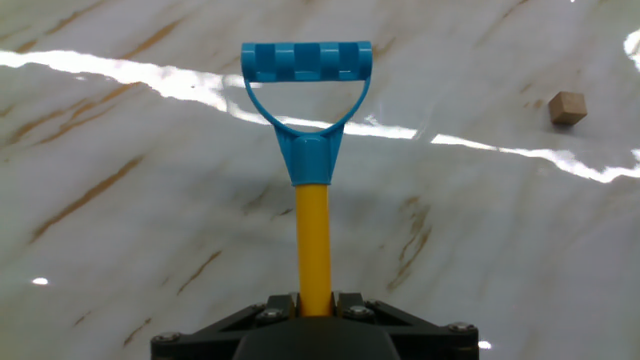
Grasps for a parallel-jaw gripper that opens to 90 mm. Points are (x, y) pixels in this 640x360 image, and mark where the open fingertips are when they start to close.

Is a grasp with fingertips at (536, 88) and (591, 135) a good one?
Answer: Yes

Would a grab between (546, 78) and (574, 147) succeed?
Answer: Yes

